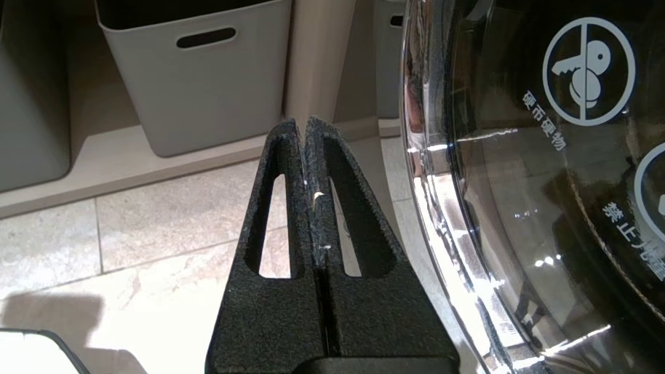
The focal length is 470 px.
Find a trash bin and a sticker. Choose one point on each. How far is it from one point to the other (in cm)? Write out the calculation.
Trash bin: at (172, 36), depth ≈ 58.4 cm
Sticker: at (590, 66), depth ≈ 22.3 cm
Difference across the image ≈ 28.6 cm
Depth difference = 58.4 - 22.3 = 36.1 cm
Straight-line distance = √(difference across the image² + depth difference²) = √(28.6² + 36.1²) = 46.1 cm
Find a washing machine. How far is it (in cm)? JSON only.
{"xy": [538, 36], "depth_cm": 24.7}
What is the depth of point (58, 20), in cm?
92.8
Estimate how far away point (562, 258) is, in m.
0.253
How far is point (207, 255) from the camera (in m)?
0.744
